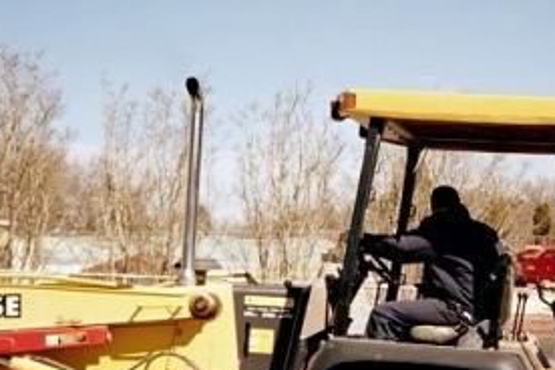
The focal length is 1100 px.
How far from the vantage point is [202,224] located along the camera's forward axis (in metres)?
22.9

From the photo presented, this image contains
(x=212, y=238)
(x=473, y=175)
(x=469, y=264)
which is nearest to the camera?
(x=469, y=264)

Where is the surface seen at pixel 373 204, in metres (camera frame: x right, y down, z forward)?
(0.52, 0.10, 5.99)

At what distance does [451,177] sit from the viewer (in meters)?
9.92

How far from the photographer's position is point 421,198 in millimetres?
6997

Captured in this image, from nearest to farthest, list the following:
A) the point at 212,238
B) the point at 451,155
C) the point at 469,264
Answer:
1. the point at 469,264
2. the point at 451,155
3. the point at 212,238

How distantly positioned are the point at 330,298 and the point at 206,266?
3.77 feet

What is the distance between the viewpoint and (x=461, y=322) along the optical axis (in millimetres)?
5609

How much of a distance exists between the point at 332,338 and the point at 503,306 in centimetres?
90

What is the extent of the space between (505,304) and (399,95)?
47.8 inches

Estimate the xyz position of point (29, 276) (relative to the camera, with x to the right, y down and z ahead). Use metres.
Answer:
(-1.46, 0.55, 6.69)

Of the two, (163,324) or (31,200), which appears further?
(31,200)

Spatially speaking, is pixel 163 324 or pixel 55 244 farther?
pixel 55 244

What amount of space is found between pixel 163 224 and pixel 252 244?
2371 mm

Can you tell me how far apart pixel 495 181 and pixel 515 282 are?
34.6 ft

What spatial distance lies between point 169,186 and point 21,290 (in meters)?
16.5

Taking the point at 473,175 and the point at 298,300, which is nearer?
the point at 298,300

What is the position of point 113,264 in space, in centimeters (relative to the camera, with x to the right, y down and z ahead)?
(-340, 167, 2343)

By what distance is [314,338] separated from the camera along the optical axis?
606cm

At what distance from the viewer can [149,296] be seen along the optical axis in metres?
6.35

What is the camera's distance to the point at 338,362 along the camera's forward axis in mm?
5415

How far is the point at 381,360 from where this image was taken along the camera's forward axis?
17.7 ft

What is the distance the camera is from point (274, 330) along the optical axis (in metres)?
6.24
